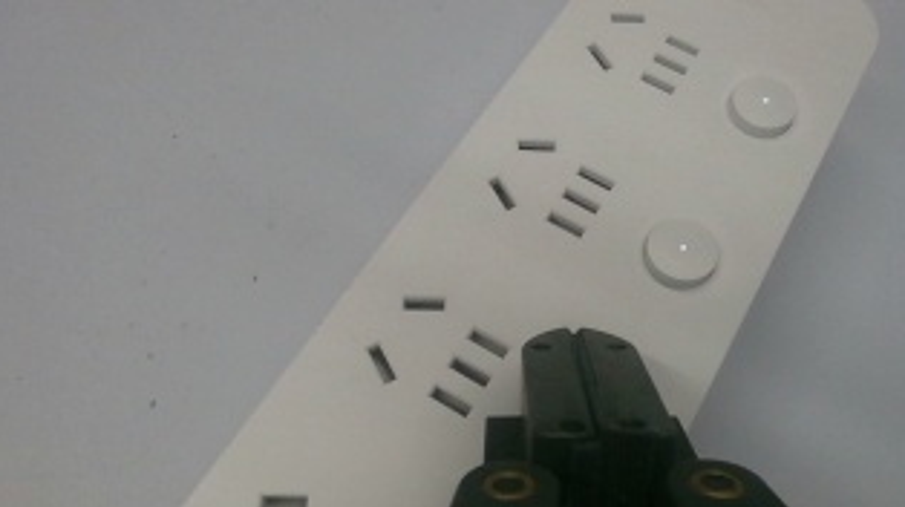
With the camera turned upside down around its lens axis, which side of the switch button at (681, 254) would the power strip be on, left or right? Right
If a vertical crop line were drawn between the switch button at (681, 254) and the power strip, which side, right or left, should you keep to retain the switch button at (681, 254)? Right
